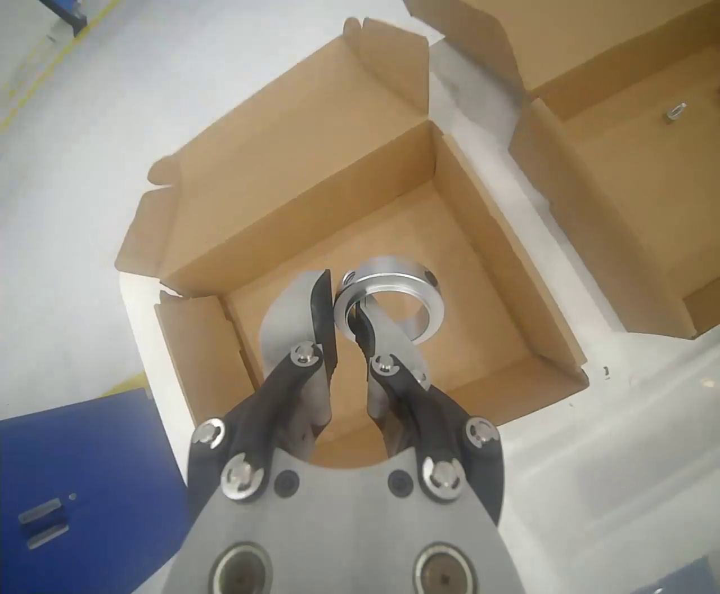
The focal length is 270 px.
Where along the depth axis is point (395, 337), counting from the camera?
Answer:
10.5 cm
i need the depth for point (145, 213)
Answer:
34.6 cm
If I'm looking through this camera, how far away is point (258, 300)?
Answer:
32.1 cm
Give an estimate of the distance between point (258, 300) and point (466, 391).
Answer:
24.4 cm
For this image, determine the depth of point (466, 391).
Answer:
24.7 cm
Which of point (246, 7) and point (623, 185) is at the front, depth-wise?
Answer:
point (623, 185)
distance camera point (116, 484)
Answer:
81.4 cm
